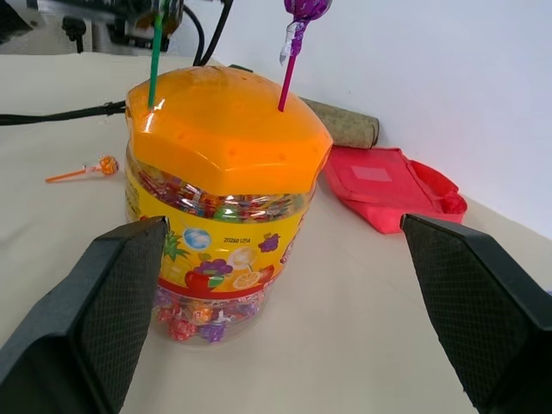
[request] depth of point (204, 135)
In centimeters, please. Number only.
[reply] 18.2
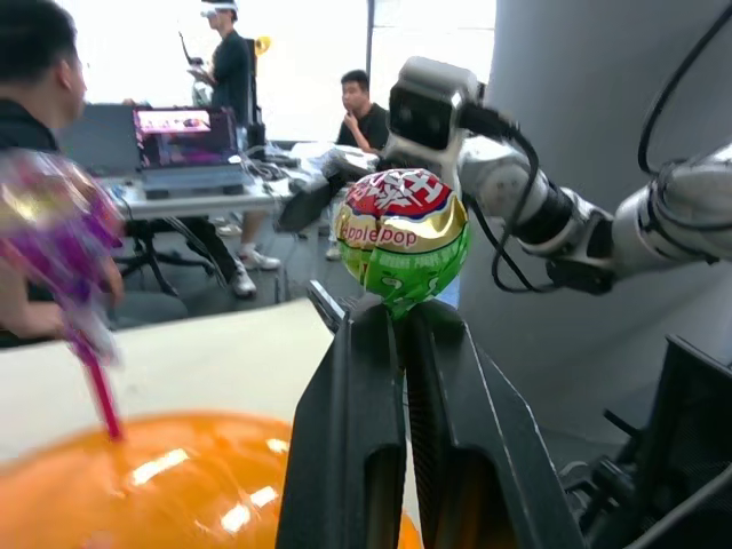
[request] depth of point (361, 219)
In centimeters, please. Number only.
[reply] 8.8
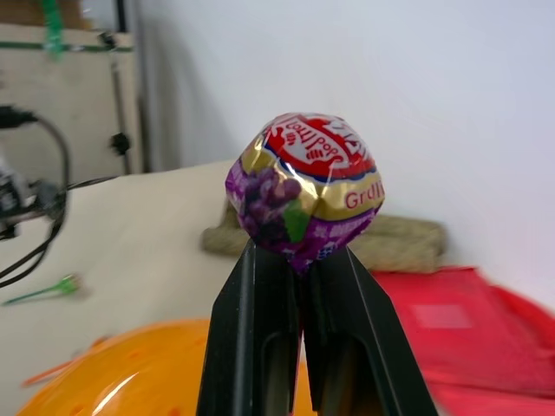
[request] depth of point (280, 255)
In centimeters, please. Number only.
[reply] 6.6
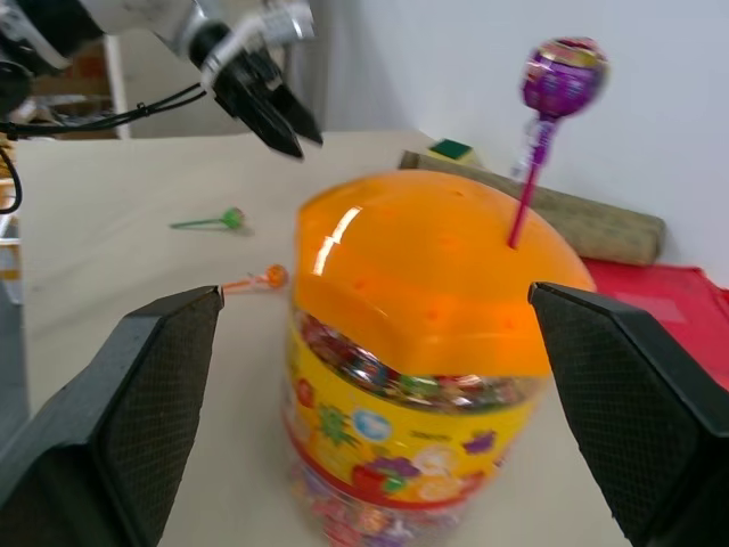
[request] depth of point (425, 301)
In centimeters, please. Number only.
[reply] 16.3
